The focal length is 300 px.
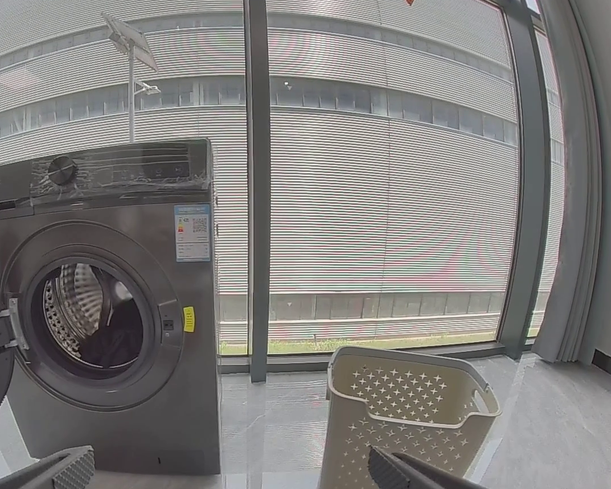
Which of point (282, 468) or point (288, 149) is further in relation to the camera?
point (288, 149)

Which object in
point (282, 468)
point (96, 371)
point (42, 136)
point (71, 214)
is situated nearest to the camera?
point (71, 214)

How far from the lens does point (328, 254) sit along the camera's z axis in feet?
4.16

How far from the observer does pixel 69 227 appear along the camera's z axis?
1.529 feet

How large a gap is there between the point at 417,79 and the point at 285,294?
110.9 centimetres

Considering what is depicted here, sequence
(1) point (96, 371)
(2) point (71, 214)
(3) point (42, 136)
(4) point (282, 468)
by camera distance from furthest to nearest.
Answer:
(3) point (42, 136), (4) point (282, 468), (1) point (96, 371), (2) point (71, 214)

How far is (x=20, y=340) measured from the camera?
0.44m

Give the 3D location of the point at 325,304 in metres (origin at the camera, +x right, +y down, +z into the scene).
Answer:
(0.096, 0.266, 1.333)

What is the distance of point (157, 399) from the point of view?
0.54 meters

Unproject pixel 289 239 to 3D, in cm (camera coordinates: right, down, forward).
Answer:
(-6.3, -1.9, 121.2)

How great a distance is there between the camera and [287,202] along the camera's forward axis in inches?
46.75

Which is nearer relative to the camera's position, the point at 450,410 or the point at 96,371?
the point at 96,371

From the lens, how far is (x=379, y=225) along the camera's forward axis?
4.301 ft

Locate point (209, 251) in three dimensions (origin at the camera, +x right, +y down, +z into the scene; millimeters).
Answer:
(-180, 11, 546)

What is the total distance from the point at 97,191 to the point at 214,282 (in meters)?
0.29

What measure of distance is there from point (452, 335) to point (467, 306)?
0.17 meters

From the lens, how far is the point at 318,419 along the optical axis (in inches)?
36.91

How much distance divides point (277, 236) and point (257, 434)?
738 millimetres

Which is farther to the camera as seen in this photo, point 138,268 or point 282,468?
point 282,468

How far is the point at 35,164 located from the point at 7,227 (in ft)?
0.49

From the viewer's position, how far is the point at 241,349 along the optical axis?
1.24m

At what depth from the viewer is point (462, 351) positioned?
1.51m

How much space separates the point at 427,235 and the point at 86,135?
1.54 metres
